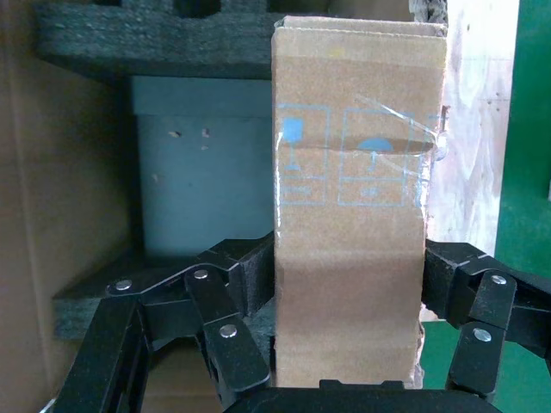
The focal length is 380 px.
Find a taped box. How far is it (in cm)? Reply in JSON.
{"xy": [357, 68], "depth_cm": 11.3}
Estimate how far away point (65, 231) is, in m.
0.356
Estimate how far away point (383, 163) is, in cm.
12.1
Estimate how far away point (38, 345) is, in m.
0.327
